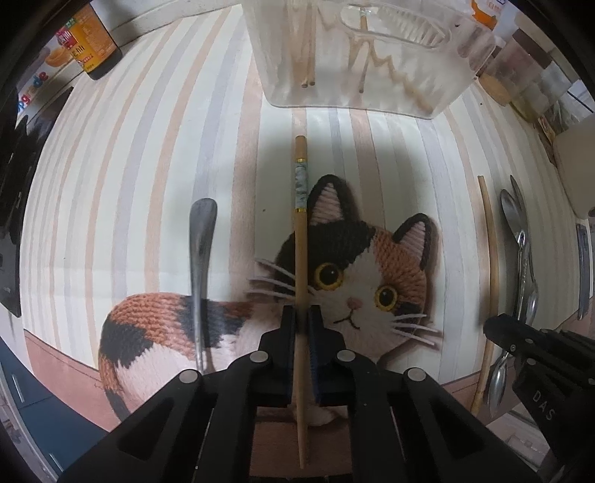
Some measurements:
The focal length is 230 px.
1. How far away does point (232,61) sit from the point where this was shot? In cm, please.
About 15.1 cm.
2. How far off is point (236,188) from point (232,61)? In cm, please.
About 14.1 cm.
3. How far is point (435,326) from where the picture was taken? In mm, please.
About 127 mm.
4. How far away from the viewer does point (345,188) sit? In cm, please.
About 13.6 cm.
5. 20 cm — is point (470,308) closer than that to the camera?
Yes.
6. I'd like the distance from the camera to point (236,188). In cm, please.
About 13.6 cm.
